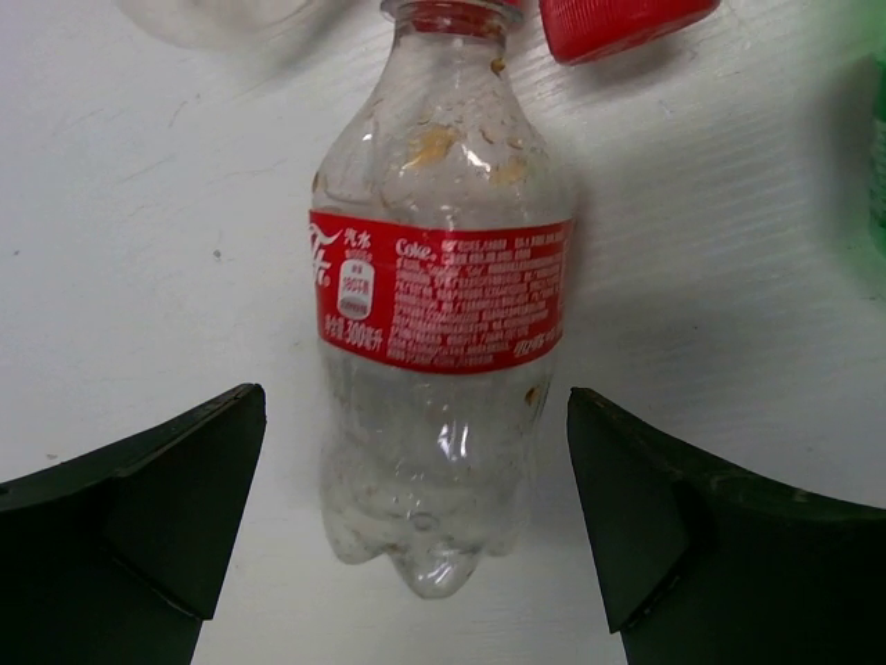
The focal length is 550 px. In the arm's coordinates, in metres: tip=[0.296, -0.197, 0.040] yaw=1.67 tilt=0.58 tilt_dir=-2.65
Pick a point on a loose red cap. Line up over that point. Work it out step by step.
Loose red cap: at (609, 25)
Spot straight below the gripper: (413, 398)
Gap right in the picture ≈ 0.042 m
Gap up in the picture ≈ 0.087 m
Picture right, in the arm's axes = (cos(yaw), sin(yaw)) = (cos(1.67), sin(1.67)) = (-0.099, 0.995)
Picture up, in the arm's axes = (-sin(yaw), cos(yaw)) = (-0.995, -0.099)
Move = gap right × picture right + gap up × picture up = 0.042 × (-0.099, 0.995) + 0.087 × (-0.995, -0.099) = (-0.091, 0.033) m
Goal = tip + move = (0.296, -0.197) + (-0.091, 0.033) = (0.205, -0.164) m
Length of the move = √((-0.091)² + 0.033²) = 0.097 m
Lined up to begin with (within 0.02 m)? 0.097 ≥ 0.02, so no
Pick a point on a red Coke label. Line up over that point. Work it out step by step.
Red Coke label: at (440, 305)
Spot straight below the gripper: (413, 398)
Gap right in the picture ≈ 0.014 m
Gap up in the picture ≈ 0.035 m
Picture right, in the arm's axes = (cos(yaw), sin(yaw)) = (cos(1.67), sin(1.67)) = (-0.099, 0.995)
Picture up, in the arm's axes = (-sin(yaw), cos(yaw)) = (-0.995, -0.099)
Move = gap right × picture right + gap up × picture up = 0.014 × (-0.099, 0.995) + 0.035 × (-0.995, -0.099) = (-0.036, 0.010) m
Goal = tip + move = (0.296, -0.197) + (-0.036, 0.010) = (0.260, -0.187) m
Length of the move = √((-0.036)² + 0.010²) = 0.037 m
Lined up to begin with (within 0.02 m)? 0.037 ≥ 0.02, so no
